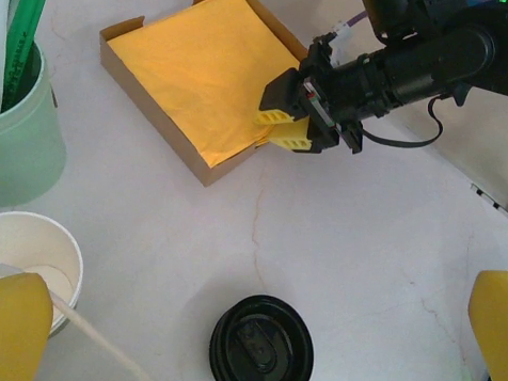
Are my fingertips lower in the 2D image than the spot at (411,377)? No.
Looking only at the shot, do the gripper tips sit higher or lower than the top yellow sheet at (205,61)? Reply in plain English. In the shot, the gripper tips appear lower than the top yellow sheet at (205,61).
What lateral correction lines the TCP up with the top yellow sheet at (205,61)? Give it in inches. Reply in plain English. Lining my fingers up with the top yellow sheet takes a sideways move of 2.5 inches left.
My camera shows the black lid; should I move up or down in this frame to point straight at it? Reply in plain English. To point straight at the black lid, the robot's hand shifts in its camera picture down.
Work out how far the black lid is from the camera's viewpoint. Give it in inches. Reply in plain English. The range from the camera to the black lid is 15.0 inches.
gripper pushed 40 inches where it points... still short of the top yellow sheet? No.
